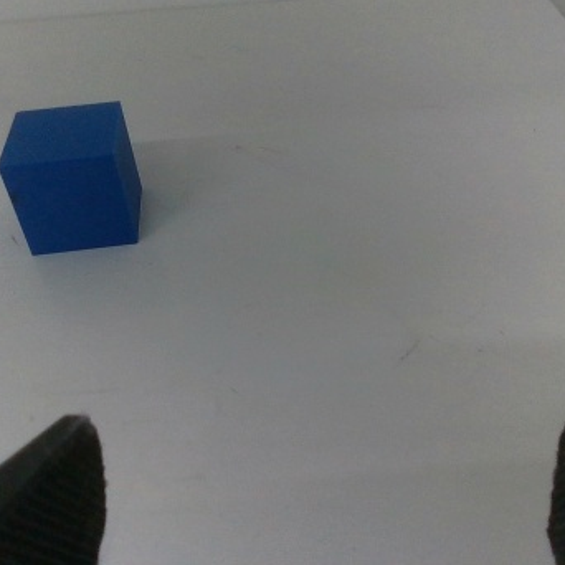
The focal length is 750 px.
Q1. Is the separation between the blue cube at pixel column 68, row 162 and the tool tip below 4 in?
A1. nope

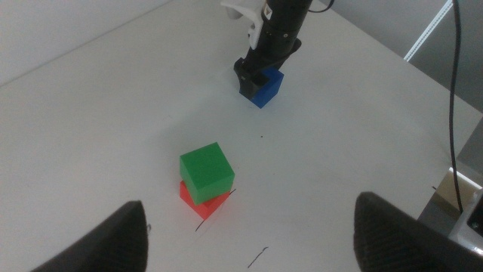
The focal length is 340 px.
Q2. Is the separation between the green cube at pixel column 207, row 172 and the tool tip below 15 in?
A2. yep

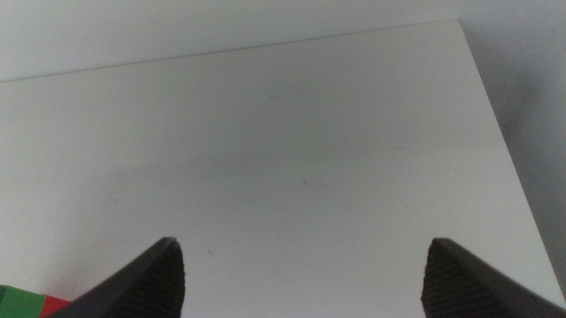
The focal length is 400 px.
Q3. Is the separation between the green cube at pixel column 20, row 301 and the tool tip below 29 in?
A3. yep

